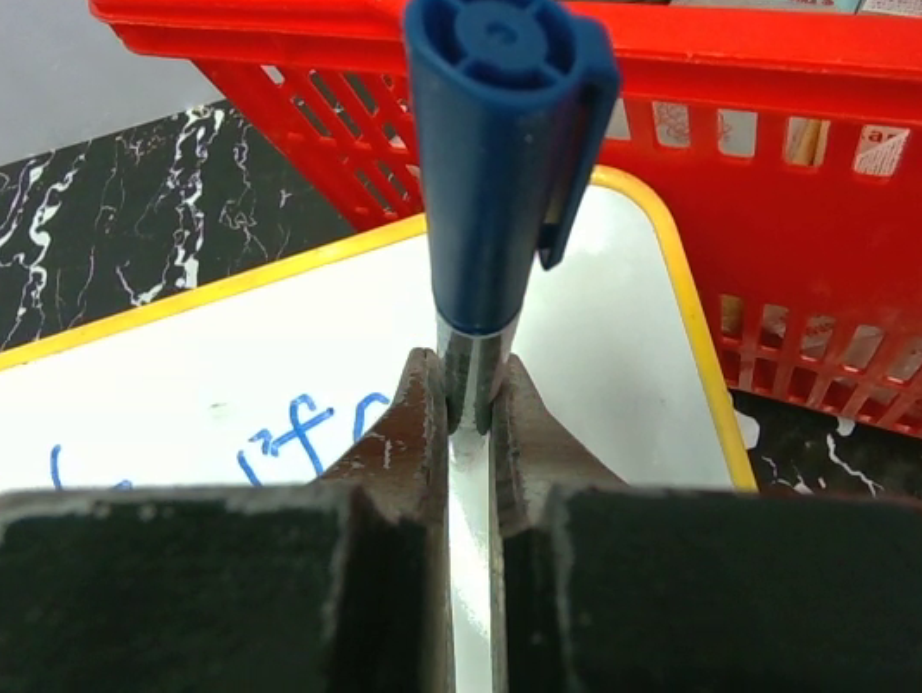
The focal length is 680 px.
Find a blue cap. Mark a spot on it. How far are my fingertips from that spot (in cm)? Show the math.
Where the fingertips would meet: pixel (473, 373), depth ≈ 14.9 cm
Blue cap: pixel (515, 78), depth ≈ 4.9 cm
Forward = object depth - fingertip depth = 4.9 - 14.9 = -10.0 cm
Right of the fingertips ≈ 0.4 cm
Down from the fingertips ≈ -3.4 cm
Distance = √(forward² + right² + down²) = √((-10.0)² + 0.4² + (-3.4)²) = 10.6 cm
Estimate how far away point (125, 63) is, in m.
0.529
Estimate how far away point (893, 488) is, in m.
0.289
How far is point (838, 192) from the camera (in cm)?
16.7
